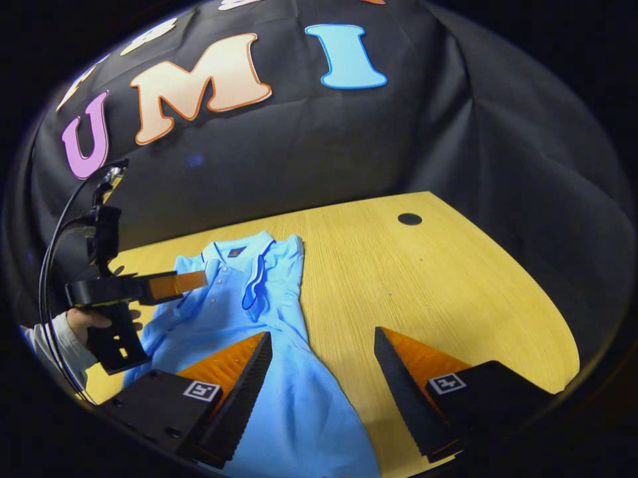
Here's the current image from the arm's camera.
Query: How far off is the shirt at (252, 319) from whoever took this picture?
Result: 0.258m
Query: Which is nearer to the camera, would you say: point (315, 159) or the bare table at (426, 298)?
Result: the bare table at (426, 298)
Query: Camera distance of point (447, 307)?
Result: 0.237m
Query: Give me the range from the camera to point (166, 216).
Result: 0.481m
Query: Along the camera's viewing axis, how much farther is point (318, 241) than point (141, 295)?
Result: 0.246m
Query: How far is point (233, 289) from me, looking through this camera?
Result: 0.324m
